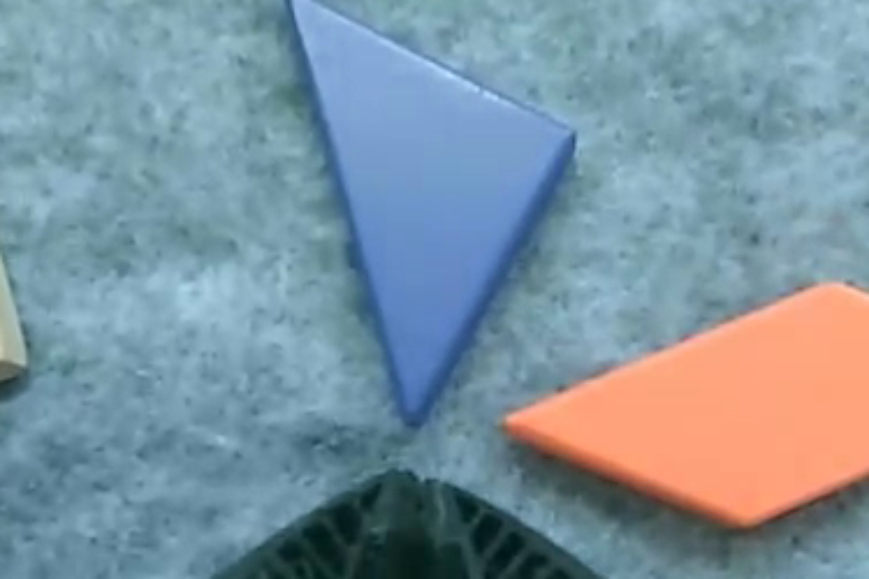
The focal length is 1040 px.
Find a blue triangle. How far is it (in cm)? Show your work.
Location: (429, 179)
Endpoints: (345, 210), (574, 149)
Apparent size = √((574 − 345)² + (210 − 149)²) = 237 px
Actual size ≈ 3.4 cm
Depth = focal length × actual size ÷ apparent size = 1040 × 3.4 ÷ 237 = 14.9 cm
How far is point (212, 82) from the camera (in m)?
0.162
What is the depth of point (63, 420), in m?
0.150
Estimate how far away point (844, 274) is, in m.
0.155
